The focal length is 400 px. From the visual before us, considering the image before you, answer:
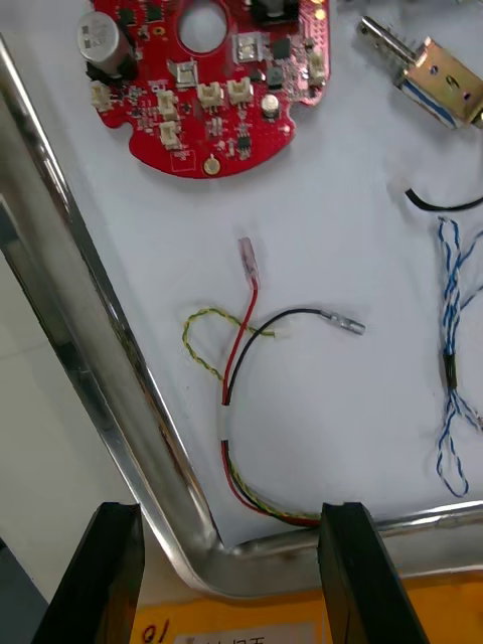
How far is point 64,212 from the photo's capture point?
0.176 meters

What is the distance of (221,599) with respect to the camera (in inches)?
8.95

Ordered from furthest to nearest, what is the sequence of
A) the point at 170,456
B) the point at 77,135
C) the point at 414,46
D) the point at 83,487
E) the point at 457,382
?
the point at 83,487 → the point at 170,456 → the point at 457,382 → the point at 77,135 → the point at 414,46

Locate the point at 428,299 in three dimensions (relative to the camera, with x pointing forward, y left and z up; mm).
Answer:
(179, -88, 10)

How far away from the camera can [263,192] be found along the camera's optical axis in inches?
6.65

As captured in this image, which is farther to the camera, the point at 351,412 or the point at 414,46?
the point at 351,412

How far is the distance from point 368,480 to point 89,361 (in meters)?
0.162

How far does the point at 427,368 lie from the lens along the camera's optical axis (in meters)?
0.191

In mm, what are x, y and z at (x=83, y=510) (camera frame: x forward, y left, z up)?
(259, 98, -124)

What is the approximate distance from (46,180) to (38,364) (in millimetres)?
102

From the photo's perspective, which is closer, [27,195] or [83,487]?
[27,195]

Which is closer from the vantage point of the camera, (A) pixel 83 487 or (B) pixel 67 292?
(B) pixel 67 292

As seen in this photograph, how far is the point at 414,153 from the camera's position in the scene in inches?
6.20

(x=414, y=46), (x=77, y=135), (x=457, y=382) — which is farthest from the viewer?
(x=457, y=382)

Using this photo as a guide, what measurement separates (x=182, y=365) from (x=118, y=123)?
0.374 ft

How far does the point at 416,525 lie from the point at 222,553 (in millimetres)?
113

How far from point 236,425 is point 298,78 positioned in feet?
0.532

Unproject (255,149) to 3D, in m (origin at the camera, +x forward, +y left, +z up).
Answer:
(0.149, -0.008, 0.065)

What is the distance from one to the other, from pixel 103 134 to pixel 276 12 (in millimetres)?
82

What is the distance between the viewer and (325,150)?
0.526ft

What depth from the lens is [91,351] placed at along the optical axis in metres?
0.180

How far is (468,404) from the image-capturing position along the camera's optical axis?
0.196 meters

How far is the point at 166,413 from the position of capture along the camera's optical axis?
0.216m
